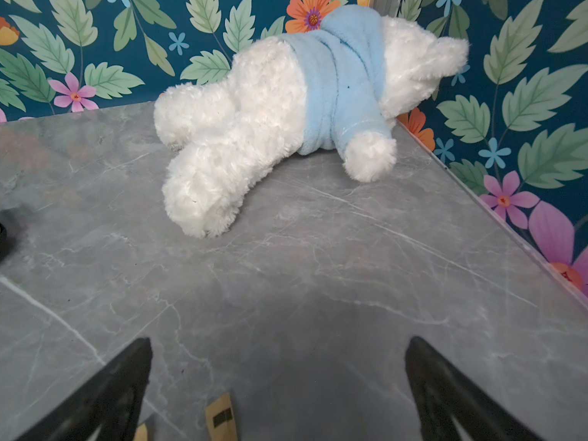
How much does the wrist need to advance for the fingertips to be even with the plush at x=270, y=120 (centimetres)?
16.0

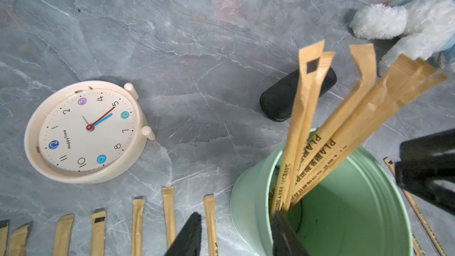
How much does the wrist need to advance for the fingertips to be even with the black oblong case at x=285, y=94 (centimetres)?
21.5

